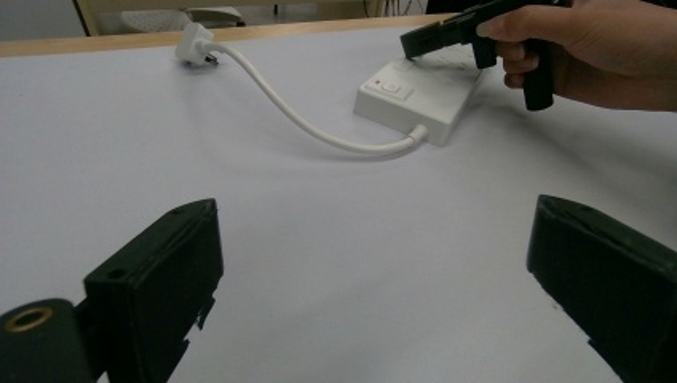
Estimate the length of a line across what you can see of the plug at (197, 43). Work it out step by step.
Real size ≈ 3.8 cm
Edge pixels: (197, 23), (197, 64)
Size in the image = 64 - 23 = 41 px
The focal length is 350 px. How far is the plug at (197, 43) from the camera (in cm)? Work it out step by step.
Depth = focal length × real size / size in the image = 350 × 3.8 / 41 = 32.4 cm
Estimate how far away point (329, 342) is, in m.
0.17
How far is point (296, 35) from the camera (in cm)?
43.8
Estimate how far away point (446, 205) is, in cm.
24.8
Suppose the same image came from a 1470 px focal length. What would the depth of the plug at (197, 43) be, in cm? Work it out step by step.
Depth = focal length × real size / size in the image = 1470 × 3.8 / 41 = 136.2 cm
